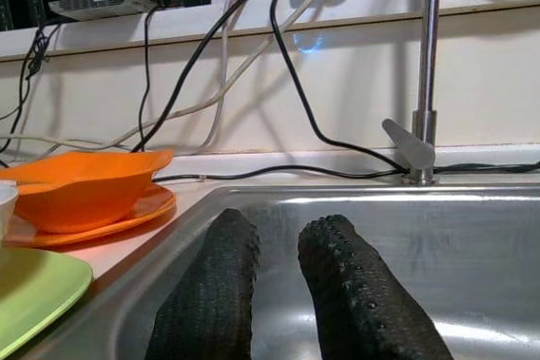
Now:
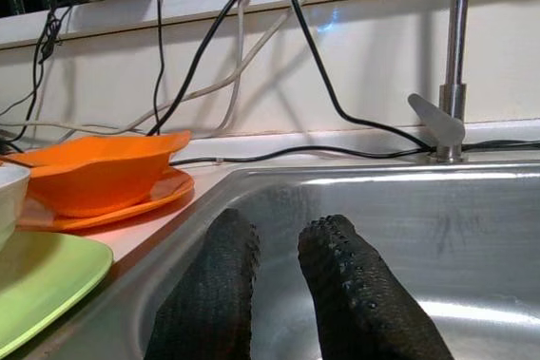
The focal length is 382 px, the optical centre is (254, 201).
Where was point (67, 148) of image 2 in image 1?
[52, 164]
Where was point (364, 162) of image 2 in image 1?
[342, 182]
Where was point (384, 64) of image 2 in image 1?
[361, 89]
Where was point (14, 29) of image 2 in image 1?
[2, 45]
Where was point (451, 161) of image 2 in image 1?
[423, 183]
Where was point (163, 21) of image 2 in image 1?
[150, 42]
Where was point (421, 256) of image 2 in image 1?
[395, 274]
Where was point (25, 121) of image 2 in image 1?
[9, 134]
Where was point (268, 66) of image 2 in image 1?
[251, 87]
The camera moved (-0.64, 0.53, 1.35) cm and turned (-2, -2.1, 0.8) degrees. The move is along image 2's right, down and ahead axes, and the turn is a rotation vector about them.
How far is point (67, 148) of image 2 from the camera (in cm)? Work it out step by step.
Same point in image 1: (52, 164)
Lens distortion: small
With the camera's turn undone = (52, 164) rotated by (2, 2.1, -0.8) degrees = (68, 154)
Parallax in y = 154 - 148 = 6 px, too small to triangulate
Depth ≈ 45.7 cm
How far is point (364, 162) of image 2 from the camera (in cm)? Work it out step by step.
Same point in image 1: (342, 182)
Lens distortion: small
With the camera's turn undone = (342, 182) rotated by (2, 2.1, -0.8) degrees = (357, 167)
Parallax in x = 357 - 364 = -7 px, too small to triangulate
Depth ≈ 49.8 cm
